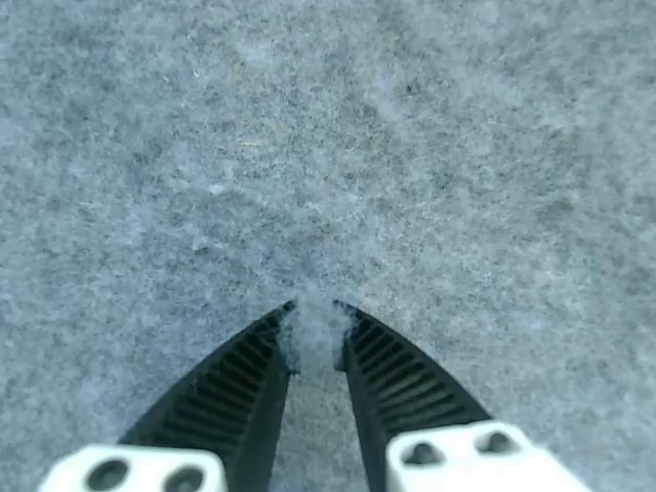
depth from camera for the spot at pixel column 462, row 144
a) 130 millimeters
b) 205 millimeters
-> a) 130 millimeters
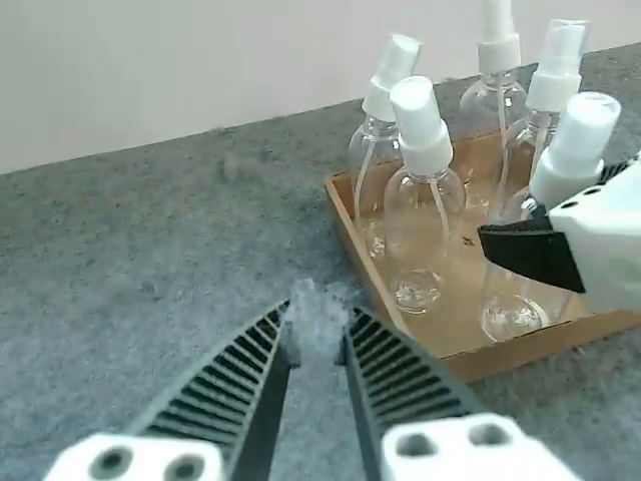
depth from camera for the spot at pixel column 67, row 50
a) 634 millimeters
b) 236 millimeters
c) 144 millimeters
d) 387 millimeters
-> d) 387 millimeters
